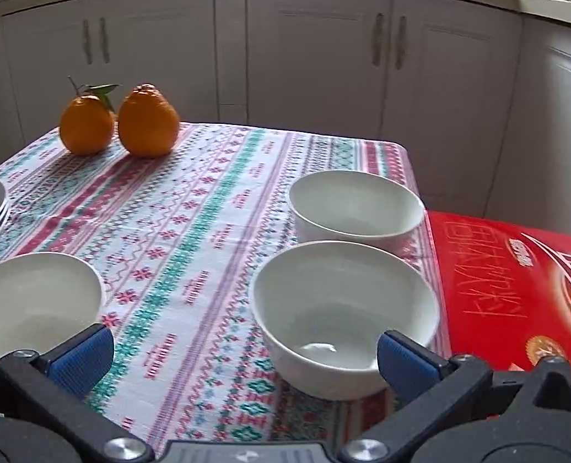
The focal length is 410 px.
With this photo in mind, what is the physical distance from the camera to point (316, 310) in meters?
0.270

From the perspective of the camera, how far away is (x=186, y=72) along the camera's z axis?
1.084 metres

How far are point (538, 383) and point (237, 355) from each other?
0.205 meters

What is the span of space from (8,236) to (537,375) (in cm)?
43.2

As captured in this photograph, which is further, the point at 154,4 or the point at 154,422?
the point at 154,4

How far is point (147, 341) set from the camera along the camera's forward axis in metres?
0.258

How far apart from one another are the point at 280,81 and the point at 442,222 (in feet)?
2.593

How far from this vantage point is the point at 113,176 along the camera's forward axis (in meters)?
0.456

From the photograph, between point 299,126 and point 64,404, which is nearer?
point 64,404

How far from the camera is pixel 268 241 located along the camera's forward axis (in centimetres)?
36.3

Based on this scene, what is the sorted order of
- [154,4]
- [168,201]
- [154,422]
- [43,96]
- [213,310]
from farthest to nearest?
[43,96]
[154,4]
[168,201]
[213,310]
[154,422]

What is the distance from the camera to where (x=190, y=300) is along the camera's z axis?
295 mm

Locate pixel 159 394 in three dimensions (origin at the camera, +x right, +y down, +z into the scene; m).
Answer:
(-0.074, 0.098, 0.223)

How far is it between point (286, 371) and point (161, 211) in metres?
0.245

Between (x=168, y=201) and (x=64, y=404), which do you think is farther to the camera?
(x=168, y=201)

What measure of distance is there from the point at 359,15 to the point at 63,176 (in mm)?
840

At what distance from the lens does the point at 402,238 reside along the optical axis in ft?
0.945

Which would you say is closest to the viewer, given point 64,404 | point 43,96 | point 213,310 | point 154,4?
point 64,404

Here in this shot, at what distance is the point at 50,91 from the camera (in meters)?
1.134

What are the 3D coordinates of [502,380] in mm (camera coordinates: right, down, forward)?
(54, 35, 85)

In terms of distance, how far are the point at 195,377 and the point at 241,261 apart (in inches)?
4.75

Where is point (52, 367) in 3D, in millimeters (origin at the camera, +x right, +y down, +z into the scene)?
(-60, 36, 90)

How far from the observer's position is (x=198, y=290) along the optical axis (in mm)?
305
